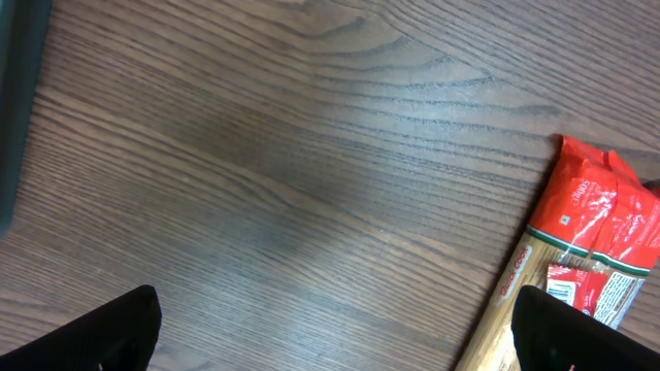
The lateral correction needed for the red package located at (573, 284) is to the right.
The forward distance from the fingertips along the gripper's axis to the red package located at (573, 284) is 93 mm.
